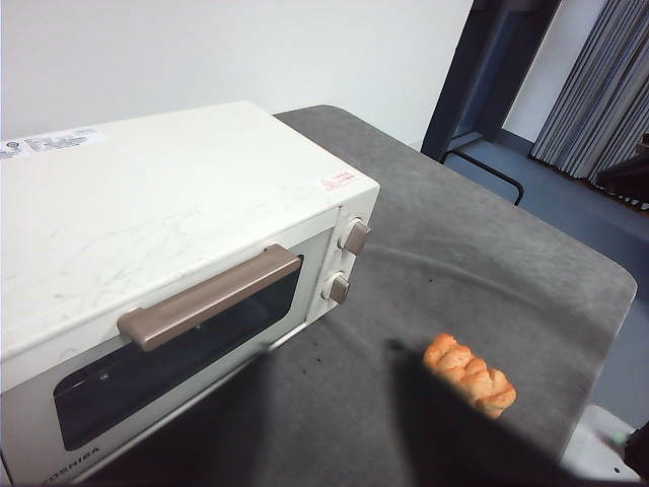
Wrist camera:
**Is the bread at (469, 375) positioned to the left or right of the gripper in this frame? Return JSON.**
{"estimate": "right"}

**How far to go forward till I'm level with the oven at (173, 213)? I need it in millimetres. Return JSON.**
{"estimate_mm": 231}

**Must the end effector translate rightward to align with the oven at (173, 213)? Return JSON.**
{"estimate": false}

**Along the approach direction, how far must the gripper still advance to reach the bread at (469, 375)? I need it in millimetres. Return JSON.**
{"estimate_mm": 327}

